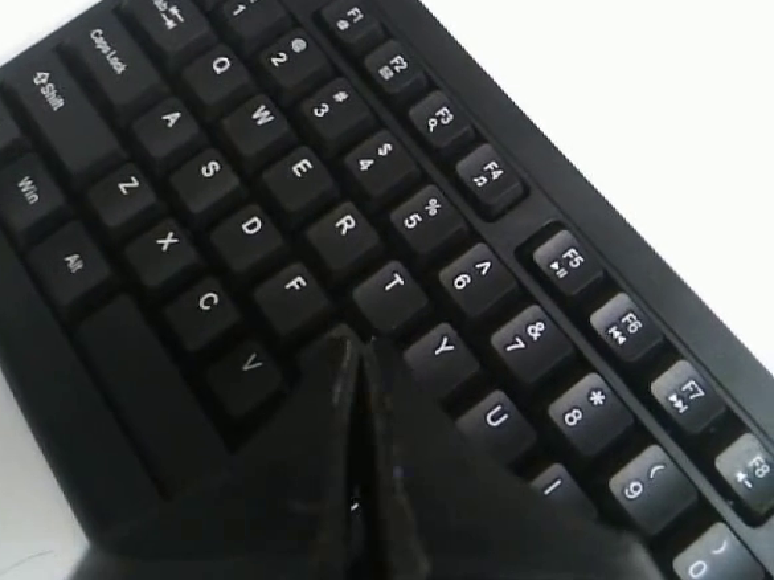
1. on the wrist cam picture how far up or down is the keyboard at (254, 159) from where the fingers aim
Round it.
up: 0.03 m
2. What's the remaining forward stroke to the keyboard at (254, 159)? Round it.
approx. 0.06 m
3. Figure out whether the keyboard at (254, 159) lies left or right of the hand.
left
